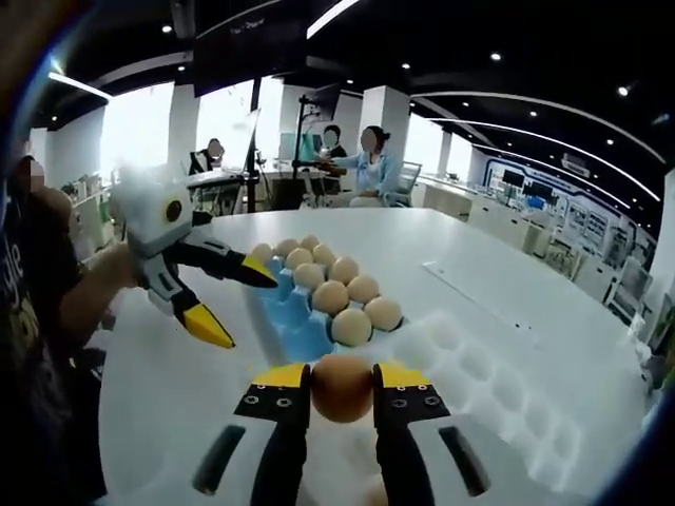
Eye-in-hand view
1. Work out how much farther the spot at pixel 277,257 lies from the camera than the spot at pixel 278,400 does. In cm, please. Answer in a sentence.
The range offset of the spot at pixel 277,257 beyond the spot at pixel 278,400 is 27.2 centimetres.
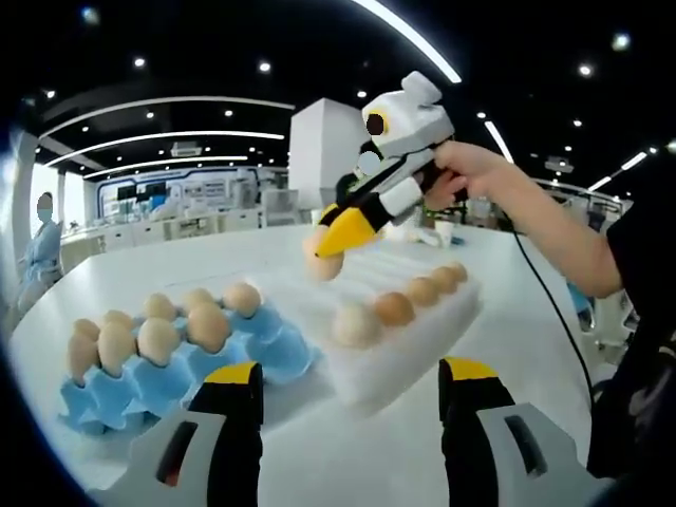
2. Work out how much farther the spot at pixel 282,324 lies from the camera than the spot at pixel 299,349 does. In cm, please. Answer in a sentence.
The range offset of the spot at pixel 282,324 beyond the spot at pixel 299,349 is 2.7 centimetres.
